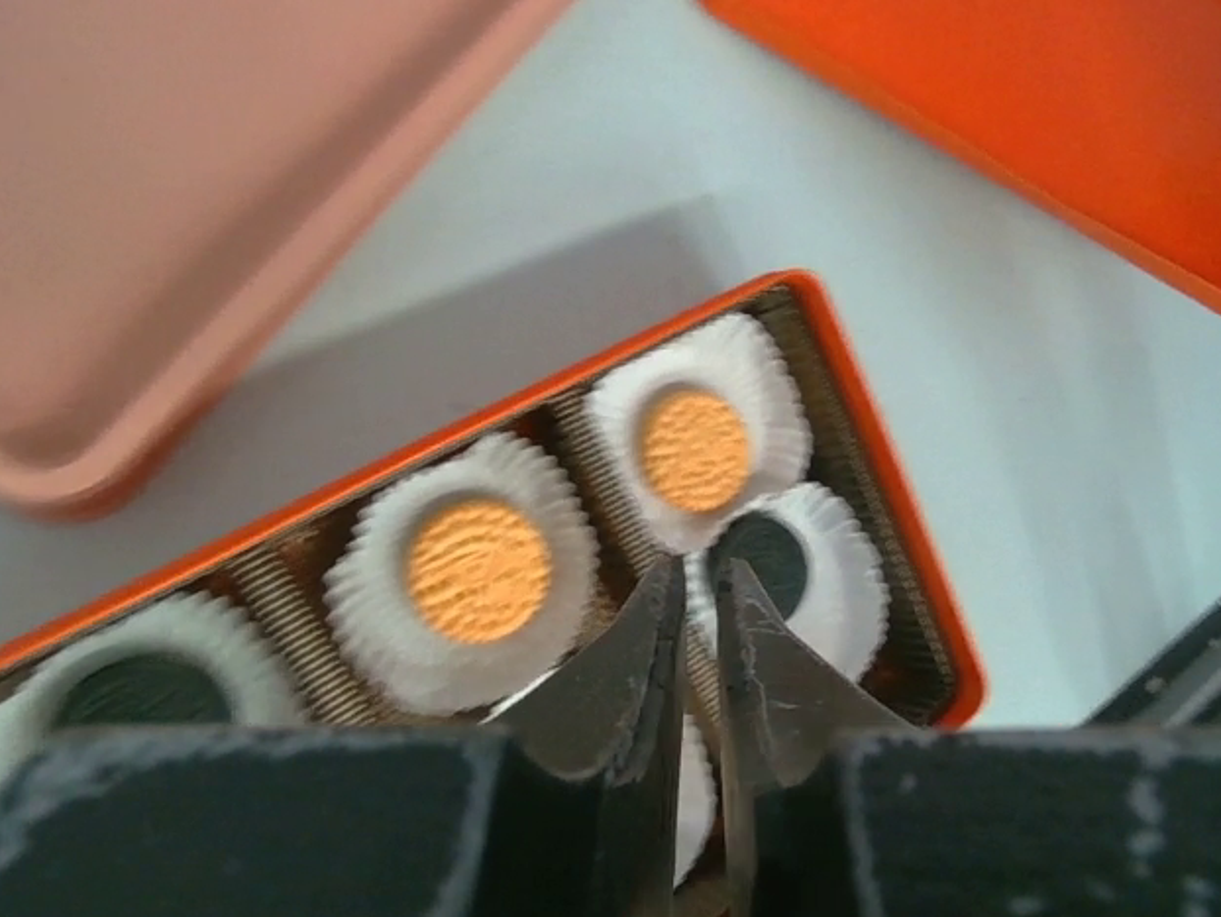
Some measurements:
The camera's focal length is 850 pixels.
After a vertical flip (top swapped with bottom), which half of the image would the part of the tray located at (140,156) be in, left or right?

left

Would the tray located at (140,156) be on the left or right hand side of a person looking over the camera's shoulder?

left

